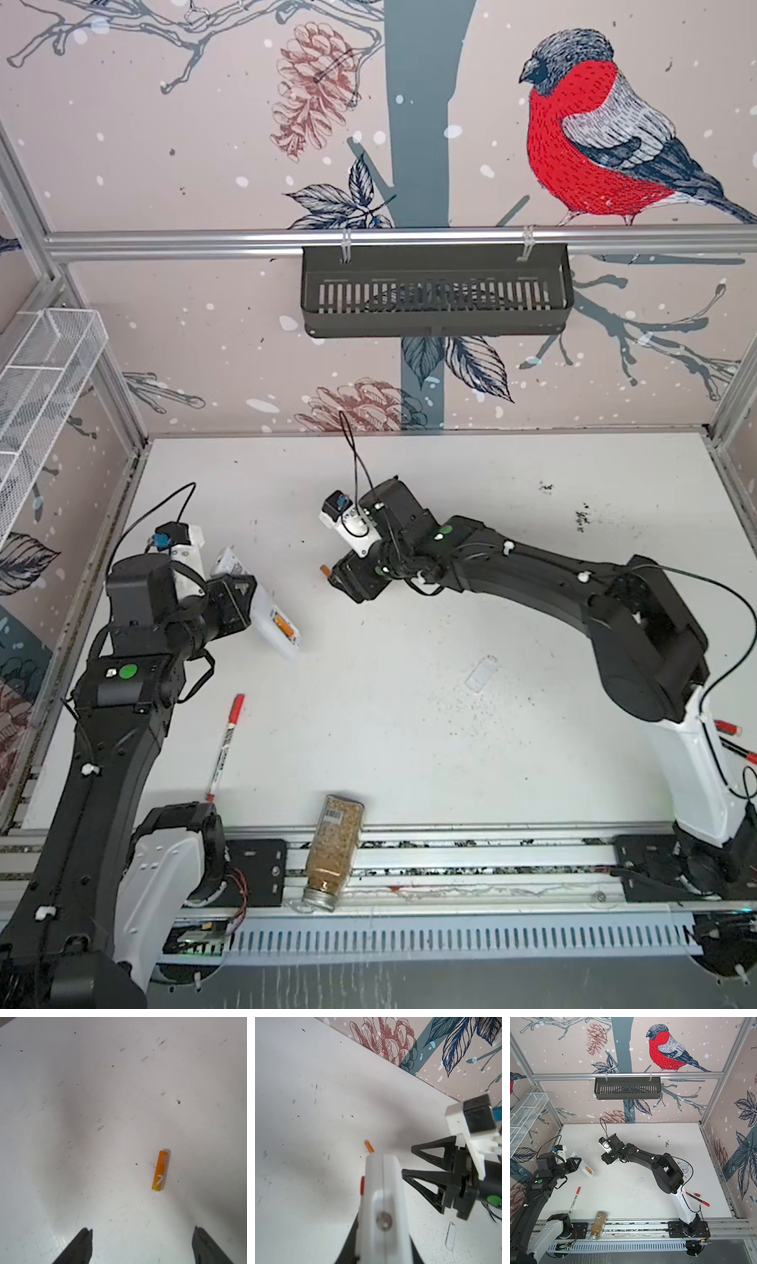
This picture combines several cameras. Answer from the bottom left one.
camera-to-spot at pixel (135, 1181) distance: 19 cm
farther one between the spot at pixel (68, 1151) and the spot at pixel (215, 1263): the spot at pixel (68, 1151)
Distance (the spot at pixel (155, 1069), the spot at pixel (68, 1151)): 16 cm
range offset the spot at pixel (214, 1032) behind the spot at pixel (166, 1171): 4 cm
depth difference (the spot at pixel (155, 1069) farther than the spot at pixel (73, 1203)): 3 cm
